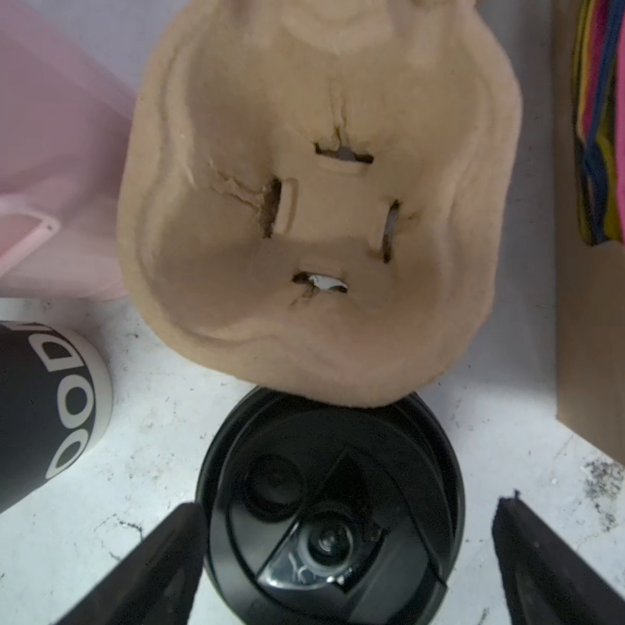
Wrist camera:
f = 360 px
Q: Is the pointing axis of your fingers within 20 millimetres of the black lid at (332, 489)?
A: Yes.
